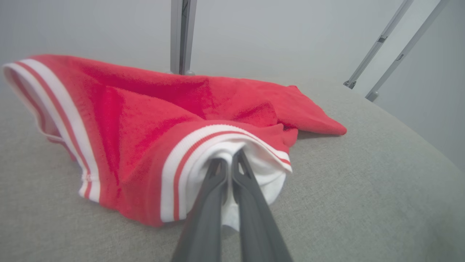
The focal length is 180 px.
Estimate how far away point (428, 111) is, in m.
0.796
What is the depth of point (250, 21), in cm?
58.6
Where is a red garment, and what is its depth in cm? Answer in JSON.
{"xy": [133, 118], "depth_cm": 12.9}
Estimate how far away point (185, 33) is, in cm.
53.9
